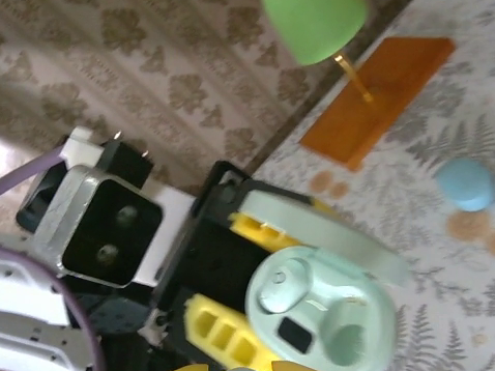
How wide do my fingers need to spread to hold the light blue pebble case located at (466, 182) in cm? -> Approximately 5.9 centimetres.
What depth does the camera see the light blue pebble case located at (466, 182) at in cm? -> Approximately 38.7 centimetres.
